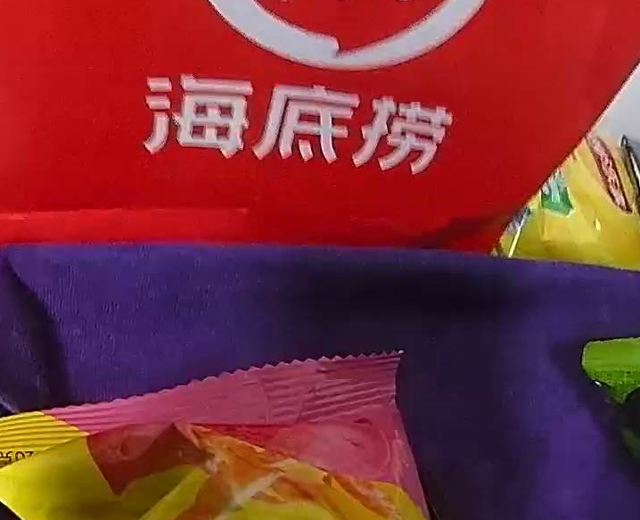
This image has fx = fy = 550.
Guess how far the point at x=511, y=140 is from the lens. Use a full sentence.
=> Judging by eye, the point at x=511, y=140 is 184 millimeters from the camera.
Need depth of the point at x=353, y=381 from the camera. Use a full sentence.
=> The camera sees the point at x=353, y=381 at a depth of 122 millimeters.
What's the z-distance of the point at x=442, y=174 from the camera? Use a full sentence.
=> The camera sees the point at x=442, y=174 at a depth of 191 millimeters.
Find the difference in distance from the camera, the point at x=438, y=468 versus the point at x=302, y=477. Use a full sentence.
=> Depth-wise, the point at x=438, y=468 exceeds the point at x=302, y=477 by 110 millimeters.
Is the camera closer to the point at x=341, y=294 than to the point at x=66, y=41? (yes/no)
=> no
